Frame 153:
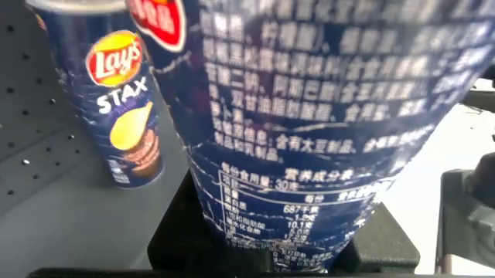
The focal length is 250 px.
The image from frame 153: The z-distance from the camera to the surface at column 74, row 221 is 26.7 centimetres.
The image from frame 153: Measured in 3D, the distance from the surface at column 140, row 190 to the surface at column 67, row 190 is 8.2 centimetres.
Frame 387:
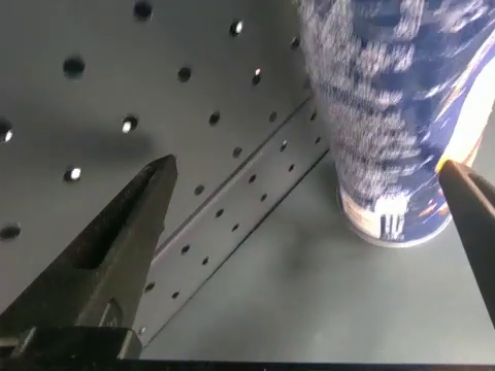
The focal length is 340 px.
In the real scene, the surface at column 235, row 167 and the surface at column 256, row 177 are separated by 2.0 centimetres, point to point.
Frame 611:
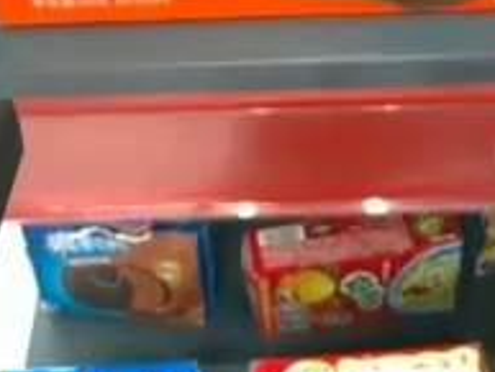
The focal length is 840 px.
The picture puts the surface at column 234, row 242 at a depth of 69.8 centimetres.
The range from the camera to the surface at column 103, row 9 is 27.1 centimetres.
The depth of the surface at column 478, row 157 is 26.1 centimetres.
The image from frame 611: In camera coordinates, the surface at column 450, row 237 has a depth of 59.4 centimetres.
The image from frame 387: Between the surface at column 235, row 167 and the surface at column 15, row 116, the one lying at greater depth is the surface at column 235, row 167.
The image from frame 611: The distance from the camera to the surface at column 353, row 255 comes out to 60.9 centimetres.
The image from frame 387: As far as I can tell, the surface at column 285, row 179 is 20.6 centimetres from the camera.
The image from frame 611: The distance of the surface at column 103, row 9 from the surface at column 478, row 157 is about 12.8 centimetres.
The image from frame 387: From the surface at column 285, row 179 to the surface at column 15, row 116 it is 14.0 centimetres.
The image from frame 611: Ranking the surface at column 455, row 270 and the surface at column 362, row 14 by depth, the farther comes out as the surface at column 455, row 270.
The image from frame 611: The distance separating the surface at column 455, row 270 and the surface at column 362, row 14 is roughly 38.9 centimetres.
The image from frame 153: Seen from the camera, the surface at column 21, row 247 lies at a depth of 24.2 centimetres.
